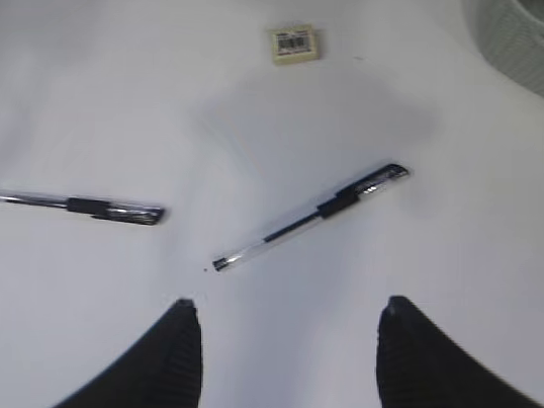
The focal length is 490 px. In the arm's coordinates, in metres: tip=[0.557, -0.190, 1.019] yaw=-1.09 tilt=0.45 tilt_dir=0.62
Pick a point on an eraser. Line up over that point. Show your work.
Eraser: at (296, 42)
Where the gripper would land: (302, 251)
Offset right in the image ~ -0.003 m
Offset up in the image ~ 0.149 m
Image right, in the arm's axes = (cos(yaw), sin(yaw)) = (cos(-1.09), sin(-1.09)) = (0.462, -0.887)
Image up, in the arm's axes = (-sin(yaw), cos(yaw)) = (0.887, 0.462)
Move = offset right * image right + offset up * image up = -0.003 * (0.462, -0.887) + 0.149 * (0.887, 0.462) = (0.131, 0.071) m
Target = tip + move = (0.557, -0.190) + (0.131, 0.071) = (0.688, -0.119) m
Distance to move = sqrt(0.131**2 + 0.071**2) = 0.149 m
Lined up to begin with (within 0.02 m)? 0.149 >= 0.02, so no
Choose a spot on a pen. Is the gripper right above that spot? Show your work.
Pen: at (310, 218)
Where the gripper would land: (302, 251)
Offset right in the image ~ 0.007 m
Offset up in the image ~ 0.024 m
Image right, in the arm's axes = (cos(yaw), sin(yaw)) = (cos(-1.09), sin(-1.09)) = (0.462, -0.887)
Image up, in the arm's axes = (-sin(yaw), cos(yaw)) = (0.887, 0.462)
Move = offset right * image right + offset up * image up = 0.007 * (0.462, -0.887) + 0.024 * (0.887, 0.462) = (0.025, 0.005) m
Target = tip + move = (0.557, -0.190) + (0.025, 0.005) = (0.582, -0.185) m
Distance to move = sqrt(0.025**2 + 0.005**2) = 0.025 m
Lined up (within 0.02 m)? 0.025 >= 0.02, so no
